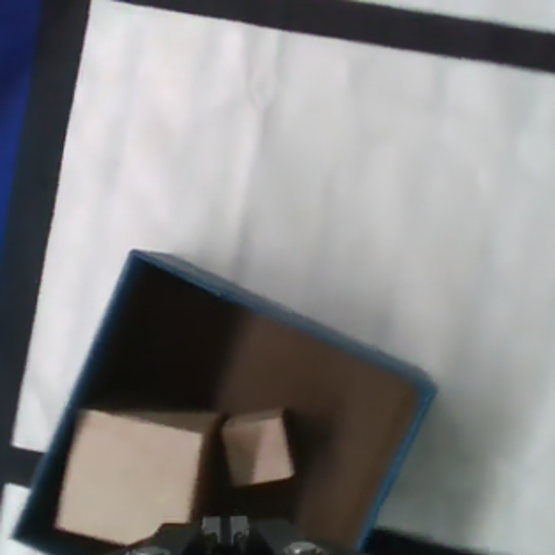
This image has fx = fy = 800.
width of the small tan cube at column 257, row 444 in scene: 3.0 cm.
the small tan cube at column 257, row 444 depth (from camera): 39.1 cm.
